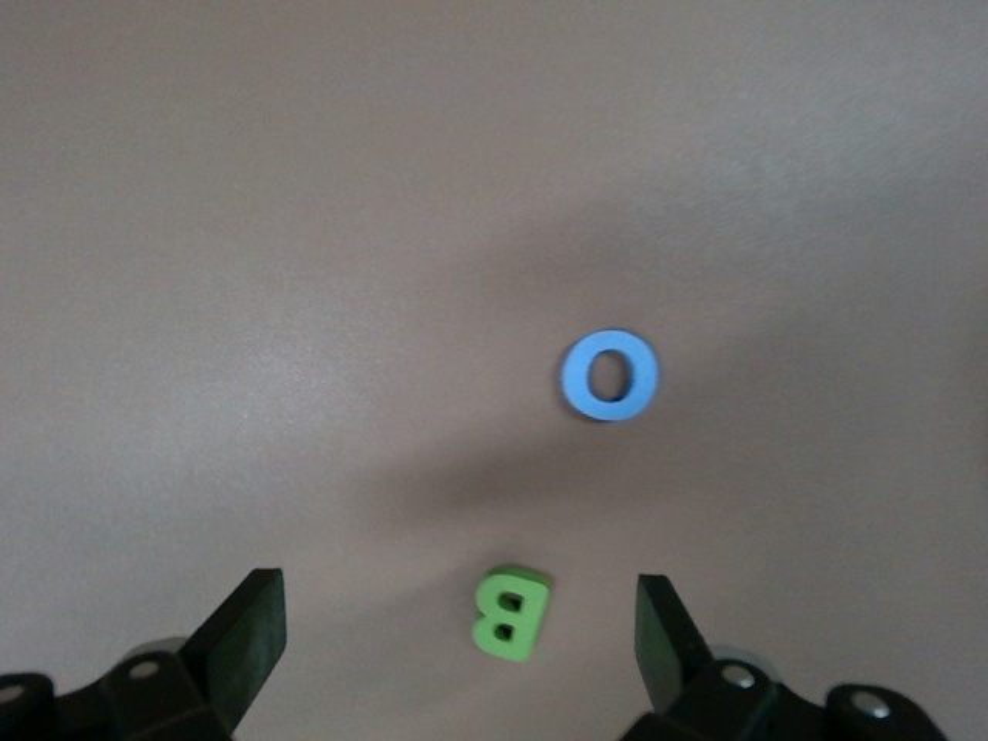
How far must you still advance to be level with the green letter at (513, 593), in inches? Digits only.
2.3
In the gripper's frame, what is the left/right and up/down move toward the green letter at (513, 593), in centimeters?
1.6 to the right / 2.4 down
